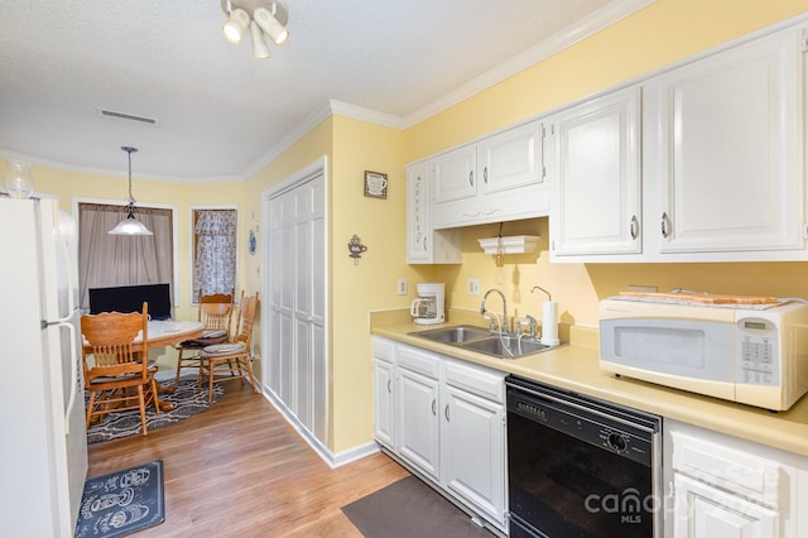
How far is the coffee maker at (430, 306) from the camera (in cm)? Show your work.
Opposite edges: (427, 282), (427, 325)
Physical size ~ 31.8 cm
Size in pixels = 325 - 282 = 43 px
Focal length ~ 370 px
Distance from the camera = focal length * physical size / size in pixels = 370 * 31.8 / 43 = 273.6 cm
